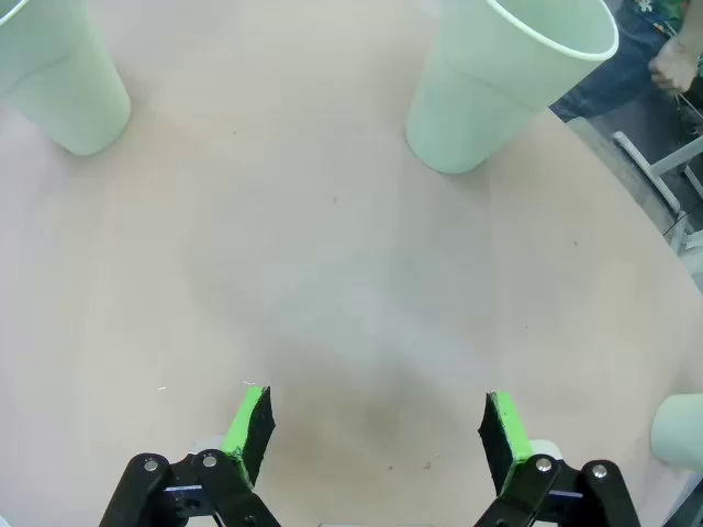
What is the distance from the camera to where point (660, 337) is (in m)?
0.289

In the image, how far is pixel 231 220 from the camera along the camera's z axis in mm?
261

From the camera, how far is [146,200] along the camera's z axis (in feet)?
0.841

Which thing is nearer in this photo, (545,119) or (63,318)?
(63,318)

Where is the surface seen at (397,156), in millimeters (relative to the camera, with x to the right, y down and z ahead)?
(33, -89, 283)

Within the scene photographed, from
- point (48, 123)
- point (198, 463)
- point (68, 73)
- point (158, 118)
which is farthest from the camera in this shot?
point (158, 118)

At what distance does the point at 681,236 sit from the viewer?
1331 mm

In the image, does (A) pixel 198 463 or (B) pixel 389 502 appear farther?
(B) pixel 389 502

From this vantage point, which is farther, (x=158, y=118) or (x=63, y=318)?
(x=158, y=118)

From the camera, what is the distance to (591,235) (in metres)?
0.294

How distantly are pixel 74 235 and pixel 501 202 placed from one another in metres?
0.329

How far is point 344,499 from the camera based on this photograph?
0.239 meters

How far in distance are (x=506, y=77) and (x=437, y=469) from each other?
0.807ft

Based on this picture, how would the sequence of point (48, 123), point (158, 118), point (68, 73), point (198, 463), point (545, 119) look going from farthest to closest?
1. point (545, 119)
2. point (158, 118)
3. point (48, 123)
4. point (68, 73)
5. point (198, 463)

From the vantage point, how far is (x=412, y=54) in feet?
0.992

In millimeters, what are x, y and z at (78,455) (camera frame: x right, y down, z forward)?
(-201, 132, 220)

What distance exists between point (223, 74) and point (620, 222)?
369 millimetres

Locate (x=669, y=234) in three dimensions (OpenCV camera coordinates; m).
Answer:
(1.407, -0.183, 1.342)

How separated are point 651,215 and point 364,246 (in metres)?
1.716

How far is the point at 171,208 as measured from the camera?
0.258m

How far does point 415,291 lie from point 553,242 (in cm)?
12.5

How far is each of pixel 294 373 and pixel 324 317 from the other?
0.137 ft

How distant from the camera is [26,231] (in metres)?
0.240
